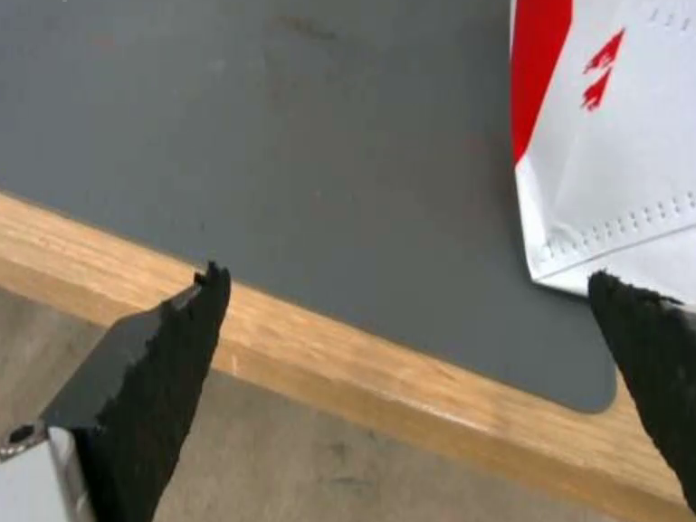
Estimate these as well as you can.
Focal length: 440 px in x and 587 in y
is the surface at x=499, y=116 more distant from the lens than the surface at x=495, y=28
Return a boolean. false
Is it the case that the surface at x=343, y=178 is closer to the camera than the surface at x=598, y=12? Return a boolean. false
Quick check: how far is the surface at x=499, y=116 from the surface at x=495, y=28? ~10.6 cm
